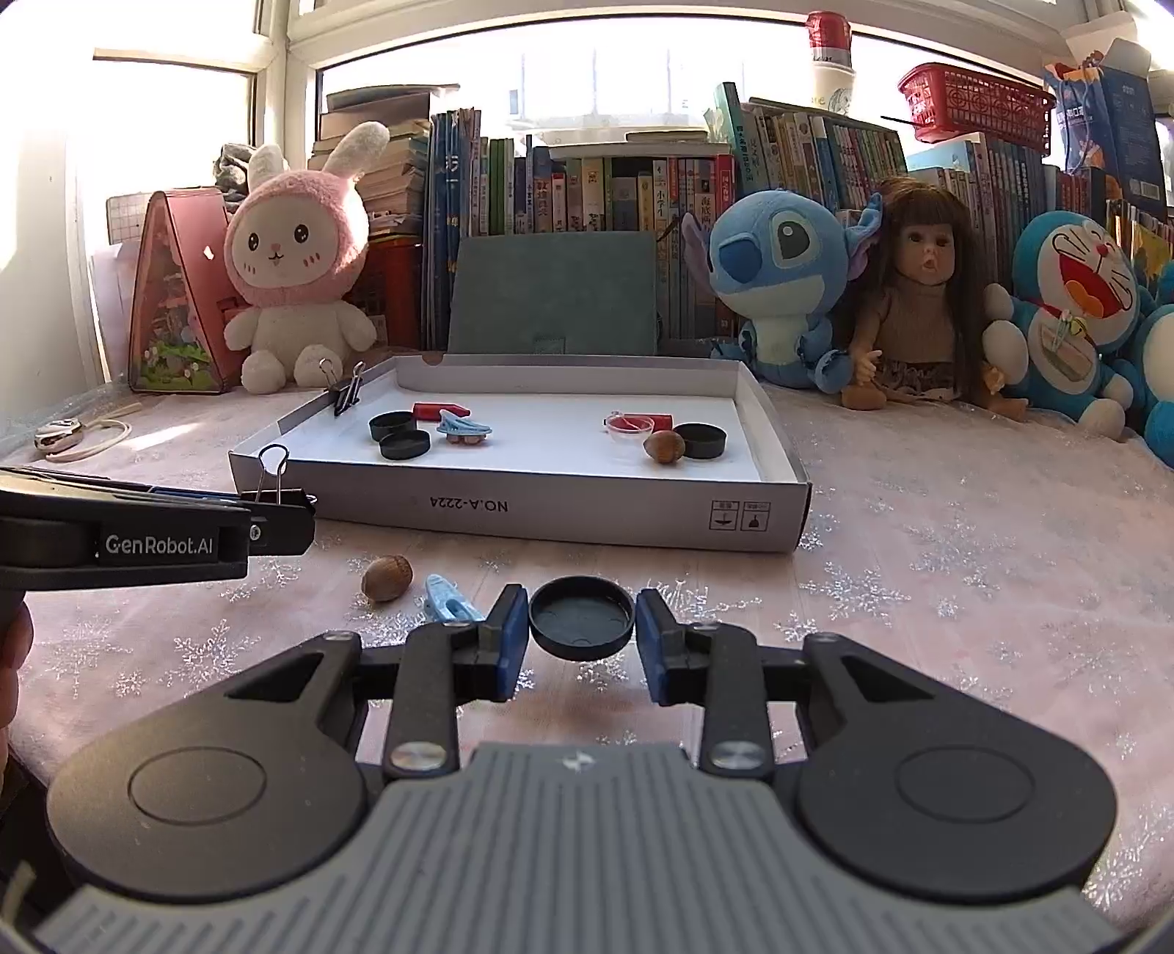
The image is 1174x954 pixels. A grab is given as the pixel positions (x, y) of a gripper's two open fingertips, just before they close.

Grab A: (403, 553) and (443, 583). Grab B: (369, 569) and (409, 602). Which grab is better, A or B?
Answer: B

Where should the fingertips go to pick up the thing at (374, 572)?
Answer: [[365, 616], [412, 557]]

